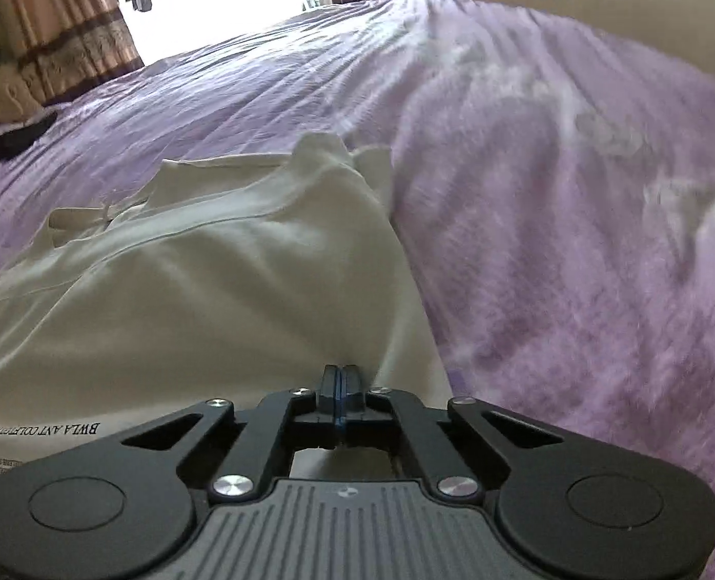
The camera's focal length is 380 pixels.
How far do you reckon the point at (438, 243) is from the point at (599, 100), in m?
0.269 metres or so.

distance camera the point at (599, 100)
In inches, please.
Close to 11.3 inches.

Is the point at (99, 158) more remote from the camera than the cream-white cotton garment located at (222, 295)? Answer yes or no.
yes

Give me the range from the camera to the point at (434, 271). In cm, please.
It's 19.2 centimetres away.

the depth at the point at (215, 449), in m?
Roughly 0.072 metres from the viewpoint.

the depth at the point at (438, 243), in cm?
Around 20.5 centimetres.

